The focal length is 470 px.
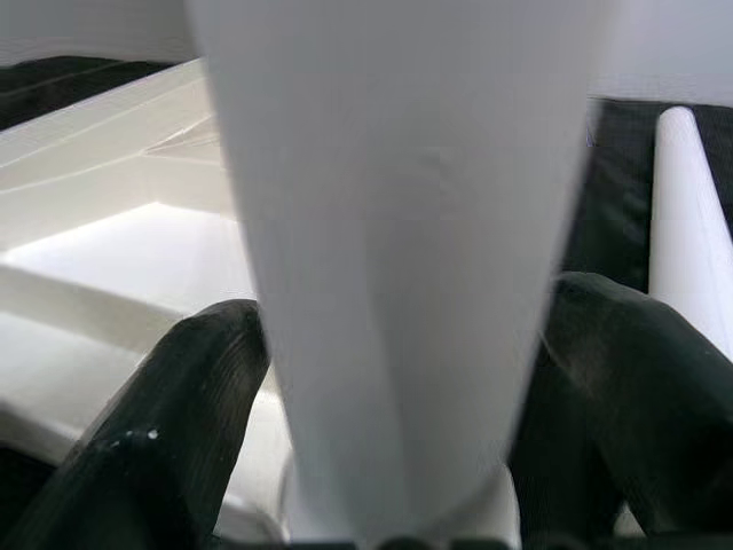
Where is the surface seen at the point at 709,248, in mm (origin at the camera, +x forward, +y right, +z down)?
(233, 175, -11)

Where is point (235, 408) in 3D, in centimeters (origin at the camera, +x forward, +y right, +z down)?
(7.4, -2.1, 2.2)

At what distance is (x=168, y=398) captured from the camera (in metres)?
0.063

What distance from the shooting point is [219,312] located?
8.5 centimetres

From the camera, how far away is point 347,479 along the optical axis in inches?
3.07

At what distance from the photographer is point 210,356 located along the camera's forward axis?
71 millimetres

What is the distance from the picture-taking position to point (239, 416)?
0.077 m

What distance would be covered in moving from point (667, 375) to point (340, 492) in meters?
0.054

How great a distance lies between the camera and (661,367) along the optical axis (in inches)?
2.59

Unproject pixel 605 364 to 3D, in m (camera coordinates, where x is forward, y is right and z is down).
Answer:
(0.074, 0.038, 0.015)

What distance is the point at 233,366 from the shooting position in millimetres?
75

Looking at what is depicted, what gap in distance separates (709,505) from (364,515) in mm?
49

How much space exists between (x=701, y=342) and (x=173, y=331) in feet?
0.274

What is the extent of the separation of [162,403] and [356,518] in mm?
40

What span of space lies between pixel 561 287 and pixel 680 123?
0.402 meters

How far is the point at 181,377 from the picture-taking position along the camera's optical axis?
0.216 feet

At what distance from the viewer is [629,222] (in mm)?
313
